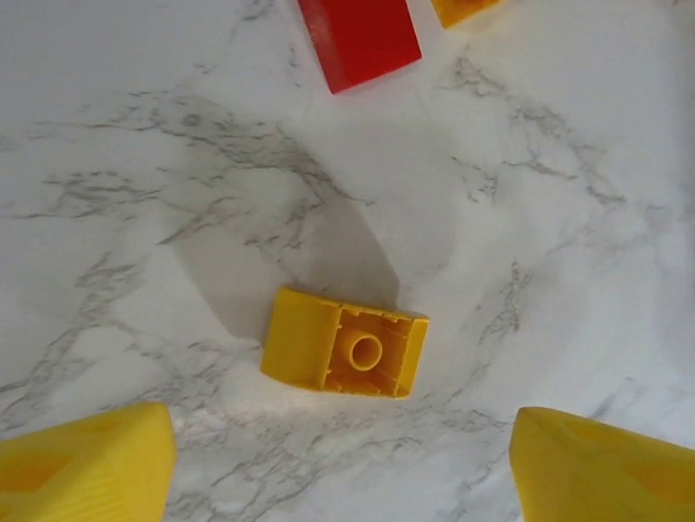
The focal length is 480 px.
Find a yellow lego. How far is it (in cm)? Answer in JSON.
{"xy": [328, 345], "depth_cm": 16.1}
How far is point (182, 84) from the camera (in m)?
0.151
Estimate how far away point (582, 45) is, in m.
0.218
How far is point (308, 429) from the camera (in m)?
0.189
